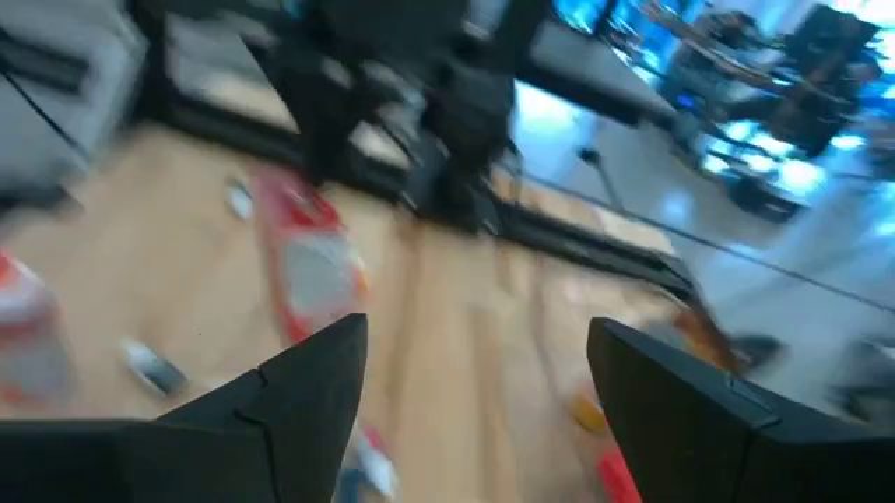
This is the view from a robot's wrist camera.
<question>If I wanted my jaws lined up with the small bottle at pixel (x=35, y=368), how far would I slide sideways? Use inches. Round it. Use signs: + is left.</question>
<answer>+10</answer>
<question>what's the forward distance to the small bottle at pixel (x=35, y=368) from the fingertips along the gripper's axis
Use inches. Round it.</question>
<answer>5</answer>
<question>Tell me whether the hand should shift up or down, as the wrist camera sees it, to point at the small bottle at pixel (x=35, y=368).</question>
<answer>down</answer>
